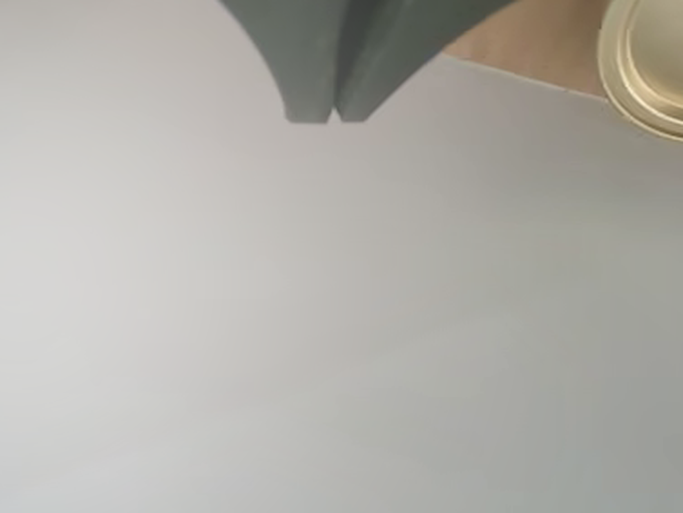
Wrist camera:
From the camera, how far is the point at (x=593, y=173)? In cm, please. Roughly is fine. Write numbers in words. fifty-one centimetres
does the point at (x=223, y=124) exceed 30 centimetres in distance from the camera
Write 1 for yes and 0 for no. 1
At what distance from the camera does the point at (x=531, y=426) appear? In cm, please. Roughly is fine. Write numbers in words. thirty-eight centimetres
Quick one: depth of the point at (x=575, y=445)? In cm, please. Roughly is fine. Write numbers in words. thirty-eight centimetres
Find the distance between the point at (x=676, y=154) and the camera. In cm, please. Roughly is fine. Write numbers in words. fifty-four centimetres
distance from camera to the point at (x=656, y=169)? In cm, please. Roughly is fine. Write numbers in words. fifty-three centimetres
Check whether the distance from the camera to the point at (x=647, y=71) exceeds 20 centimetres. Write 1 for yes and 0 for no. 1
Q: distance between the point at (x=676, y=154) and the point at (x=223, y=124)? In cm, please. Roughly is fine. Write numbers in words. thirty-three centimetres
